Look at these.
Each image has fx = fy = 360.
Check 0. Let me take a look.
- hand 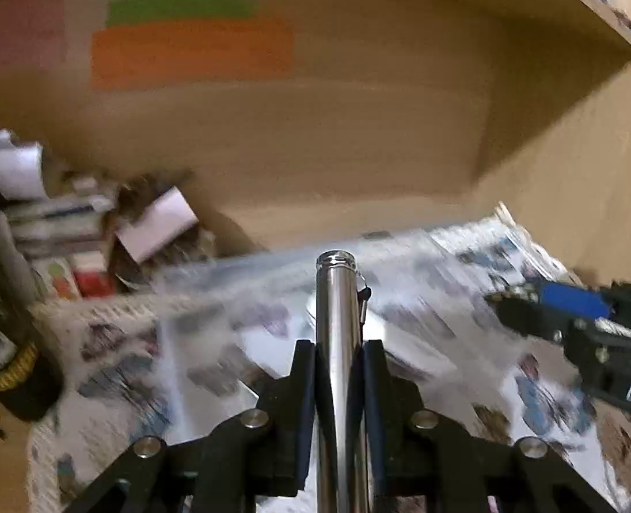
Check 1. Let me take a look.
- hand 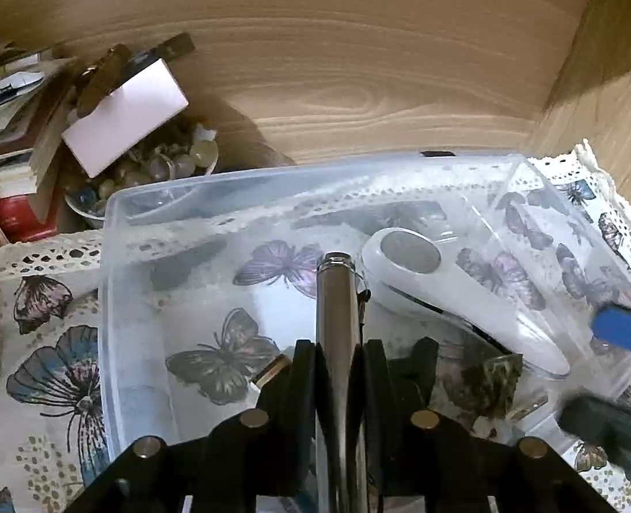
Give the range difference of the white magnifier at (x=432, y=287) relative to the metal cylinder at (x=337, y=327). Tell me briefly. 5.7 cm behind.
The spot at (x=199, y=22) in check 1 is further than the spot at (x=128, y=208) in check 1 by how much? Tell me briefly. 5.8 cm.
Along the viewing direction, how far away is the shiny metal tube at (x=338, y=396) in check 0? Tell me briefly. The shiny metal tube at (x=338, y=396) in check 0 sits about 10.2 cm away.
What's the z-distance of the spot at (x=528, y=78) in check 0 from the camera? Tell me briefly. 37.8 cm or so.
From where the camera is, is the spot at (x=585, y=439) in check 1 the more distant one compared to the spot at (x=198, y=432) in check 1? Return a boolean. False
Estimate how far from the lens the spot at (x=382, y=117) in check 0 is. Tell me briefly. The depth is 40.9 cm.
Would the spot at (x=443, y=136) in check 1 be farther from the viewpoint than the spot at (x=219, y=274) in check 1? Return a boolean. True
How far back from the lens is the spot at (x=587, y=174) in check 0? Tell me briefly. 33.2 cm.
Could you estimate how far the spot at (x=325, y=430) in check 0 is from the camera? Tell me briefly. The spot at (x=325, y=430) in check 0 sits about 9.7 cm away.
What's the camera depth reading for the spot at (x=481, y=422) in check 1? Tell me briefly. 15.9 cm, roughly.
